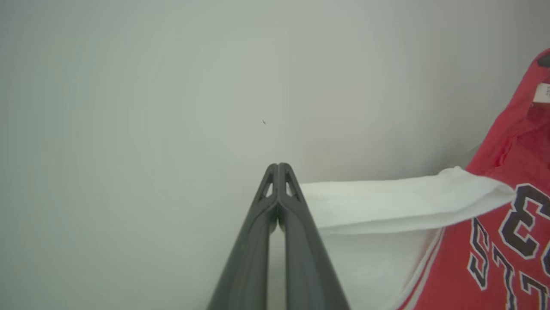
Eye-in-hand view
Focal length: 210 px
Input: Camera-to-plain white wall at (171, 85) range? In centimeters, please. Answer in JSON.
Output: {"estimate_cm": 34.3}
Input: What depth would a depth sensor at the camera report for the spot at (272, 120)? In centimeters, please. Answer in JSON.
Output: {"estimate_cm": 40.3}
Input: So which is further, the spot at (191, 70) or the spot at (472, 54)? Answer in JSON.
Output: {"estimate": "spot at (472, 54)"}
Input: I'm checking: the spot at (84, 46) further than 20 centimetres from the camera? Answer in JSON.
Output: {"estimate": true}
